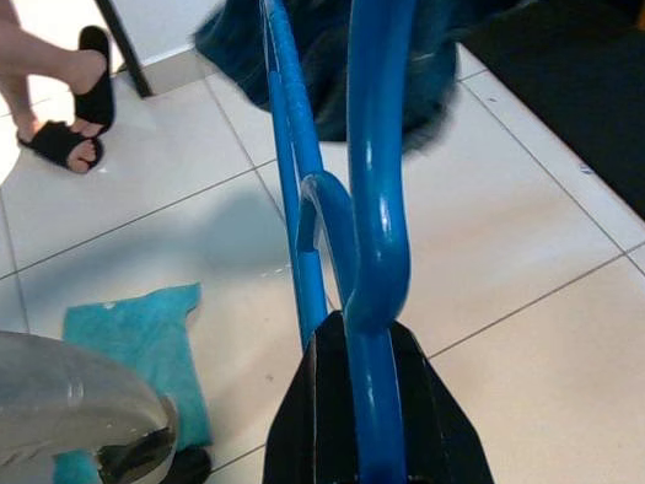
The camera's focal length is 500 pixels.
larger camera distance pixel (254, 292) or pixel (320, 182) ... Pixel (254, 292).
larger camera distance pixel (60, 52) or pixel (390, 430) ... Pixel (60, 52).
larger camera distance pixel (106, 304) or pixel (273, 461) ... Pixel (106, 304).
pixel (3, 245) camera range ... 42 inches.
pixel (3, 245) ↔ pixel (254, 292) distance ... 22 inches.
